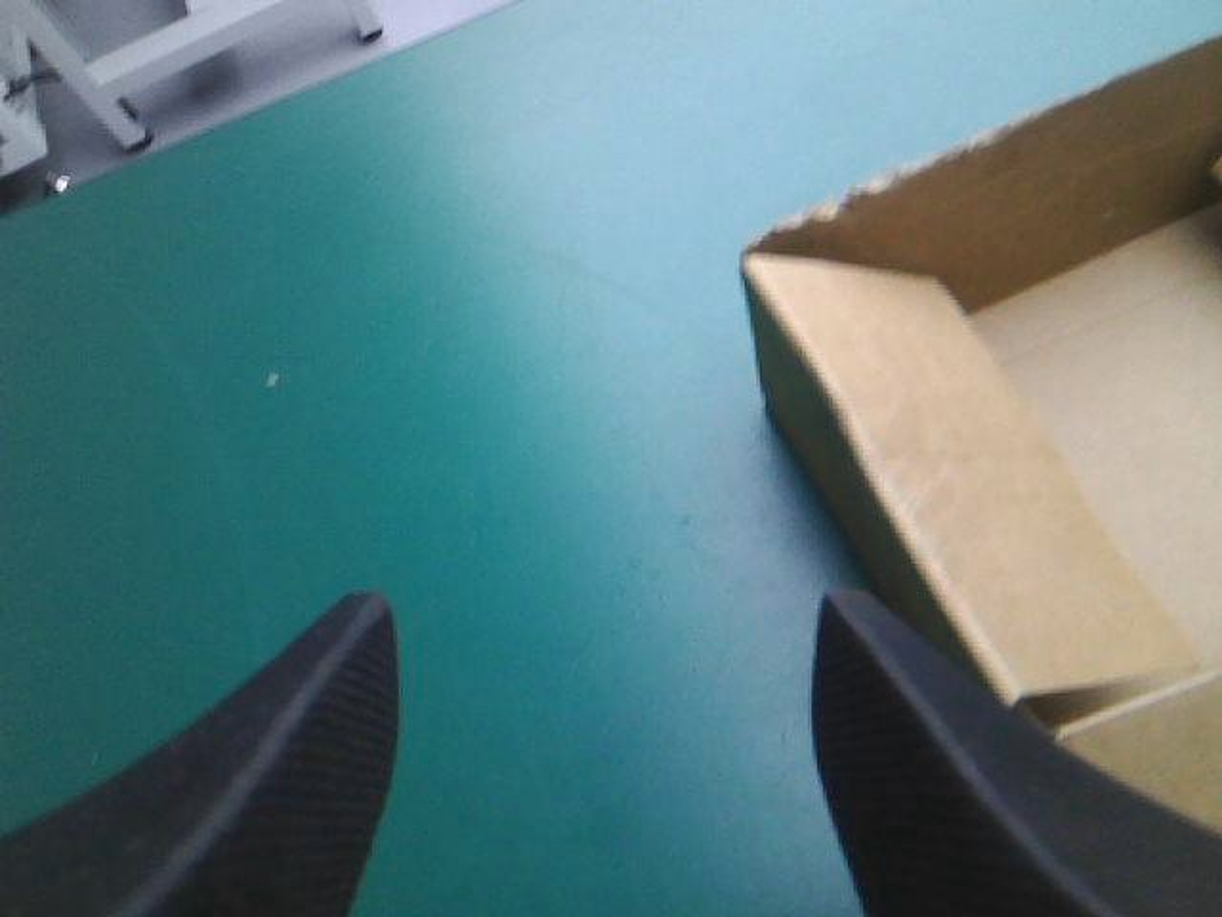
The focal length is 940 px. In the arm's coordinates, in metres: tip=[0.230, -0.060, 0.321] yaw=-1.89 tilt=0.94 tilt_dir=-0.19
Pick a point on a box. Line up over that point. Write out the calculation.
Box: at (986, 329)
Spot straight below the gripper: (754, 887)
Error right in the image ≈ 0.130 m
Error up in the image ≈ 0.220 m
Image right, in the arm's axes = (cos(yaw), sin(yaw)) = (cos(-1.89), sin(-1.89)) = (-0.314, -0.949)
Image up, in the arm's axes = (-sin(yaw), cos(yaw)) = (0.949, -0.314)
Move = error right * image right + error up * image up = 0.130 * (-0.314, -0.949) + 0.220 * (0.949, -0.314) = (0.168, -0.192) m
Target = tip + move = (0.230, -0.060) + (0.168, -0.192) = (0.398, -0.252) m
Length of the move = sqrt(0.168^2 + (-0.192)^2) = 0.255 m
Lined up to begin with (within 0.02 m)? 0.255 >= 0.02, so no
